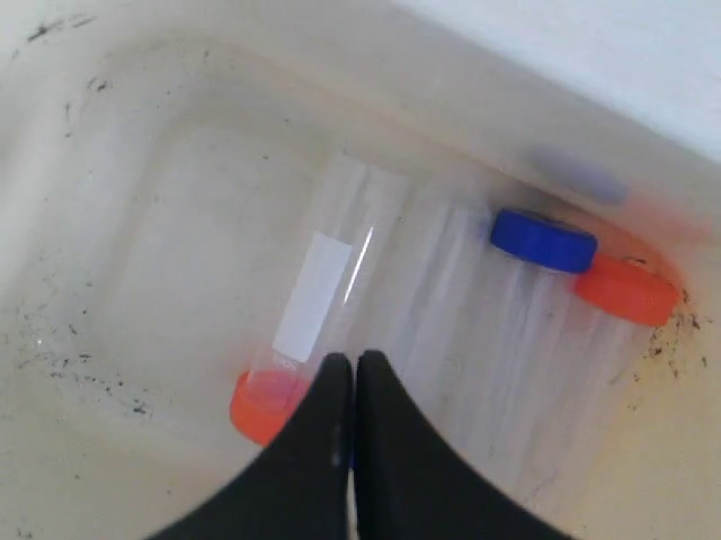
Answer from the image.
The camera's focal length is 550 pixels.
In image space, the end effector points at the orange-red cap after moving down.
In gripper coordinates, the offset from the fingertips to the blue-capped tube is 6cm to the right, 1cm up and 7cm forward.
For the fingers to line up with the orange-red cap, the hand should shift 3cm to the left.
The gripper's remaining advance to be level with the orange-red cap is 6cm.
